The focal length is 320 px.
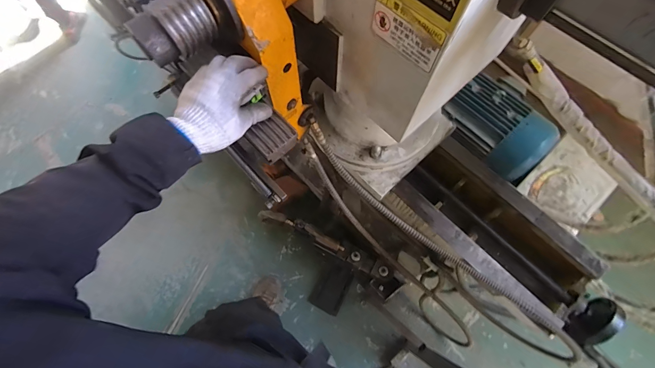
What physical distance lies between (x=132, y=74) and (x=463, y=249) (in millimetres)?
1933

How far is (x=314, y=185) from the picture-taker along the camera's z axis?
1.387 metres

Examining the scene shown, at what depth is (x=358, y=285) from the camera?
143.1cm

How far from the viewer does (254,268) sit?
147.0cm

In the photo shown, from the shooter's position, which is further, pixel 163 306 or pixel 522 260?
pixel 163 306

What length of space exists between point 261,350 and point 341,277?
1114 mm

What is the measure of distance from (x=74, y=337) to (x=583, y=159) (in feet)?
5.234

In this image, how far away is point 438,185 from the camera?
0.997 m

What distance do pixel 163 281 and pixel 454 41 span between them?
1523 millimetres

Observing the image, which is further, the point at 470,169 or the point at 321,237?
the point at 321,237

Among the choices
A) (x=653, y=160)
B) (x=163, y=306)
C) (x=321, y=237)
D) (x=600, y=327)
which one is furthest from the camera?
(x=163, y=306)

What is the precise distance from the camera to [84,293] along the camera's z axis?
132.5 centimetres

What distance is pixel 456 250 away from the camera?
925 millimetres

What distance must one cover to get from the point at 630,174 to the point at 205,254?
1.521m

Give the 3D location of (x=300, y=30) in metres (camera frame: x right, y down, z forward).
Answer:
(-0.061, -0.349, 0.708)

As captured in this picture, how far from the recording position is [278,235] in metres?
1.496

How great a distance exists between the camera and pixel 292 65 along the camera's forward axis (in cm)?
57.5

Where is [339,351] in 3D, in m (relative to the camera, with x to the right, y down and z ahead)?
(0.047, 0.711, 1.360)

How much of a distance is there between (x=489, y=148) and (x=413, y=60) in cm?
77.1

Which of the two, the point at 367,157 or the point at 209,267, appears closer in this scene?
the point at 367,157

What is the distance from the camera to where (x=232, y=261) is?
149.0cm

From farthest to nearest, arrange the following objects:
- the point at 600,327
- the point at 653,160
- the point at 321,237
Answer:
the point at 321,237 → the point at 600,327 → the point at 653,160

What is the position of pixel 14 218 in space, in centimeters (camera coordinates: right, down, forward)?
(-30.9, 3.4, 29.8)
